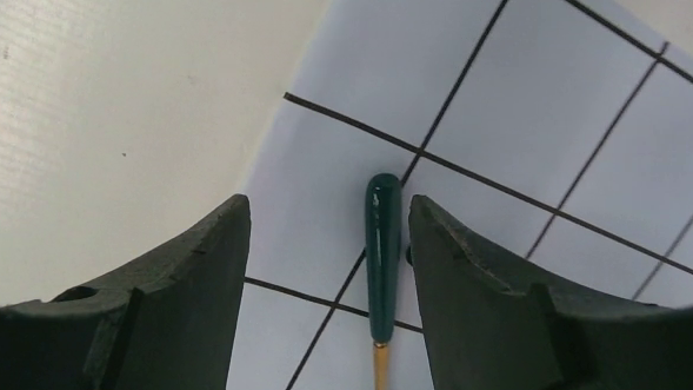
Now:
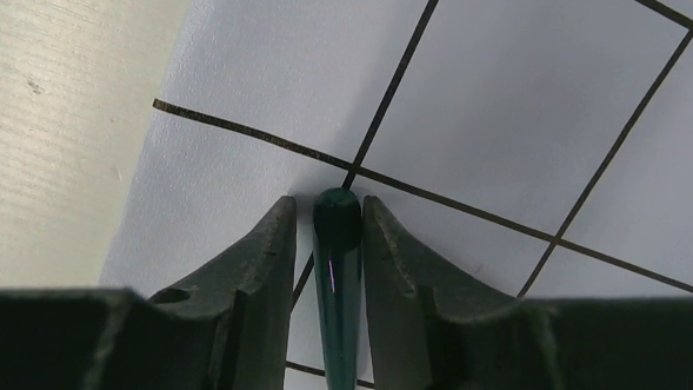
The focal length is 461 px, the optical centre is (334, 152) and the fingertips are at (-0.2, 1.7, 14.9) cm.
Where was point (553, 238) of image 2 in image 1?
[555, 210]
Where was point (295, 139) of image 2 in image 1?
[380, 128]
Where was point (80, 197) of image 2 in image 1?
[212, 167]
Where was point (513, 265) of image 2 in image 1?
[523, 229]
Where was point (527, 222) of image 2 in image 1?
[537, 197]
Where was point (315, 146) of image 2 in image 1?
[394, 134]
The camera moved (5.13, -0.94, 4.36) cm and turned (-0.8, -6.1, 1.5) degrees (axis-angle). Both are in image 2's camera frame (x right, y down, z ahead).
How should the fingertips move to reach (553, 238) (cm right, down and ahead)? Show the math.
Same point in image 1: (555, 210)
Lens distortion: small
Corrected for the turn = (555, 210) rotated by (0.8, 6.1, -1.5) degrees = (620, 200)
Shift in x = 620 − 553 = 67 px
Pixels from centre = 620 − 334 = 286 px
Depth = (focal length × move right − pixels from centre × move ahead) ÷ shift = (461 × 5.13 − 286 × 4.36) ÷ 67 = (2364.93 − 1246.96) ÷ 67 = 1117.97 ÷ 67 = 16.7 cm
Right of the camera = (x − centre x) × depth ÷ focal length = (553 − 334) × 16.7 ÷ 461 = 7.9 cm
Down from the camera = (y − centre y) × depth ÷ focal length = (238 − 152) × 16.7 ÷ 461 = 3.1 cm
Offset = (right, down, depth) − fingertips = (7.9, 3.1, 16.7) − (-0.2, 1.7, 14.9) = (8.1, 1.4, 1.8) cm
Is that point where the fingertips would close? no
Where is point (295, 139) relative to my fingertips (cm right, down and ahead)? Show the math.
Same point in image 1: (380, 128)
Lens distortion: small
Corrected for the turn = (380, 128) rotated by (0.8, 6.1, -1.5) degrees = (430, 119)
Shift in x = 430 − 295 = 135 px
Pixels from centre = 430 − 334 = 96 px
Depth = (focal length × move right − pixels from centre × move ahead) ÷ shift = (461 × 5.13 − 96 × 4.36) ÷ 135 = (2364.93 − 418.56) ÷ 135 = 1946.37 ÷ 135 = 14.4 cm
Right of the camera = (x − centre x) × depth ÷ focal length = (295 − 334) × 14.4 ÷ 461 = -1.2 cm
Down from the camera = (y − centre y) × depth ÷ focal length = (139 − 152) × 14.4 ÷ 461 = -0.4 cm
Offset = (right, down, depth) − fingertips = (-1.2, -0.4, 14.4) − (-0.2, 1.7, 14.9) = (-1.0, -2.1, -0.5) cm
Is that point where the fingertips would close? maybe
